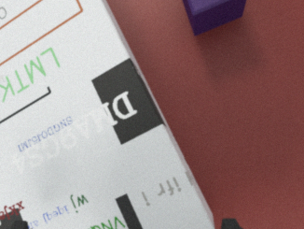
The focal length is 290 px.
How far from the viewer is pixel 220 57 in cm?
19.7

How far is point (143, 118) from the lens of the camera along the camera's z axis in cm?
15.4

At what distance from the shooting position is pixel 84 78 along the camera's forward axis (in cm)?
16.3

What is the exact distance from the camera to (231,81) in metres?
0.194

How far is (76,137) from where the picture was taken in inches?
6.24

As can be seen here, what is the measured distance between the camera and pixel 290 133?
18.3 centimetres

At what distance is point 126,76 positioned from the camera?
159 millimetres

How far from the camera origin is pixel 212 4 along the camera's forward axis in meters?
0.172

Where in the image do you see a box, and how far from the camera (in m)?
[10,152], 0.164 m

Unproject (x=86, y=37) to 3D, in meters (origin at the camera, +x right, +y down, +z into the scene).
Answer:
(-0.037, -0.042, 0.167)
